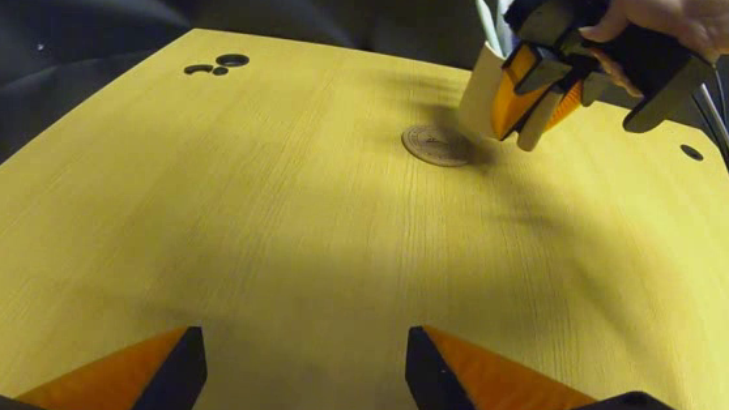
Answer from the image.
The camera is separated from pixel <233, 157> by 16 in.
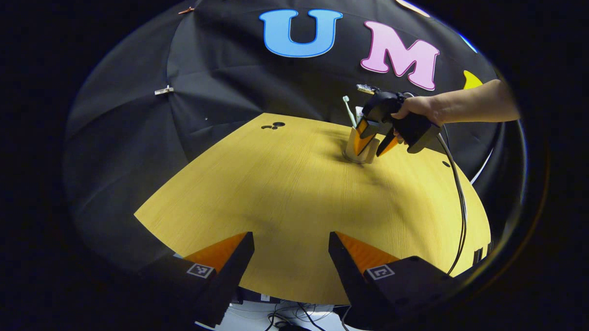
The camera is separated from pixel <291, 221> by 11 in.
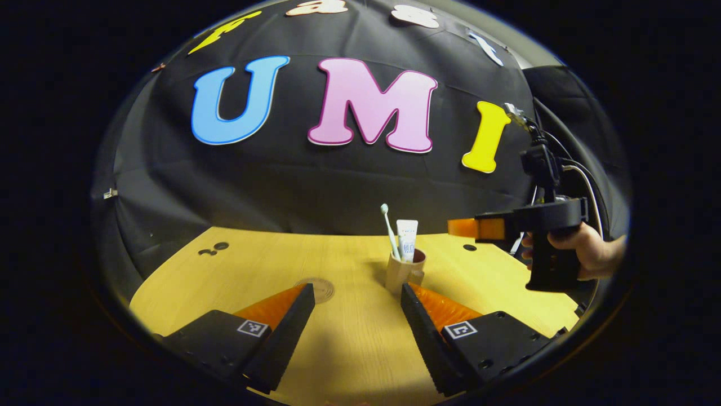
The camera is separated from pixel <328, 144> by 17 in.
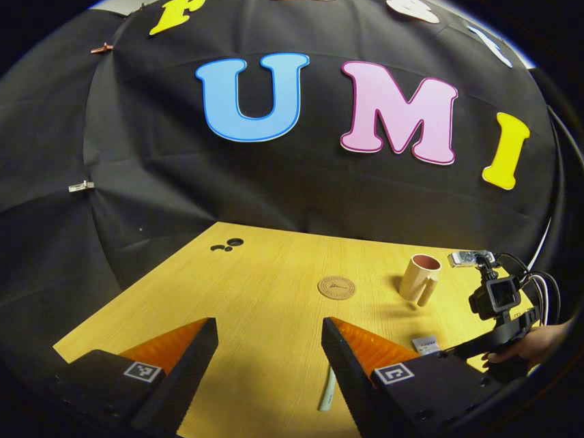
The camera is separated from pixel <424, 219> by 24 in.
